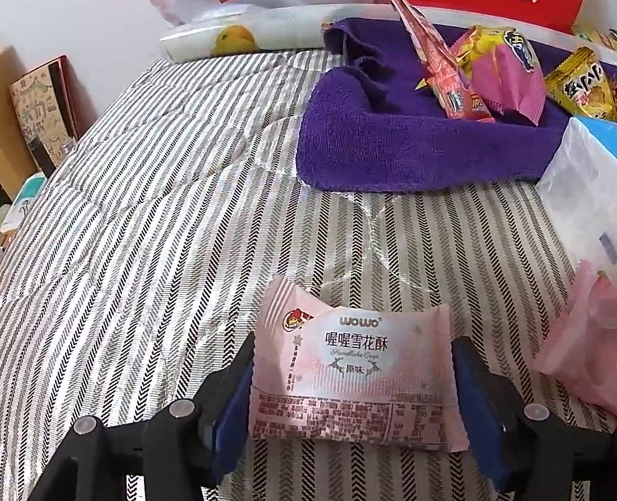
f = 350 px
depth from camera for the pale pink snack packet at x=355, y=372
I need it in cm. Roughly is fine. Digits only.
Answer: 10
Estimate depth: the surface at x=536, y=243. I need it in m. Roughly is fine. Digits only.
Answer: 0.14
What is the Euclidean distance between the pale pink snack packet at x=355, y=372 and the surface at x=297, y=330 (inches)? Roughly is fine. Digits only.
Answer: 1
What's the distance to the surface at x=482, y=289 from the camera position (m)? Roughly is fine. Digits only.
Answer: 0.13
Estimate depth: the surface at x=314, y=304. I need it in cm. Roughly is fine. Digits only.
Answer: 12
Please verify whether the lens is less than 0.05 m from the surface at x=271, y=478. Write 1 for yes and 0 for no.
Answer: 0
